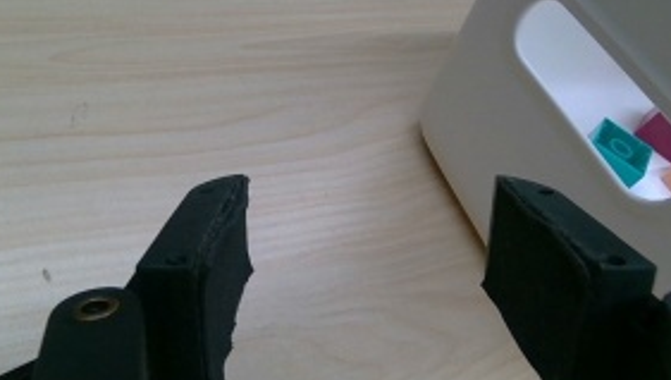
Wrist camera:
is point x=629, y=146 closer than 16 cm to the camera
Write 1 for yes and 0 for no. 0
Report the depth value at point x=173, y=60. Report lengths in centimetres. Approx. 27.1 cm
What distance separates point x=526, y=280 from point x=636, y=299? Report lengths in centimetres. Approx. 1.9 cm
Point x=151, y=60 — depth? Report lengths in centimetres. Approx. 26.8 cm
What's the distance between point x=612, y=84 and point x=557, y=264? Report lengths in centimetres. Approx. 32.9 cm
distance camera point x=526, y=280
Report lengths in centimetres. Approx. 8.9 cm
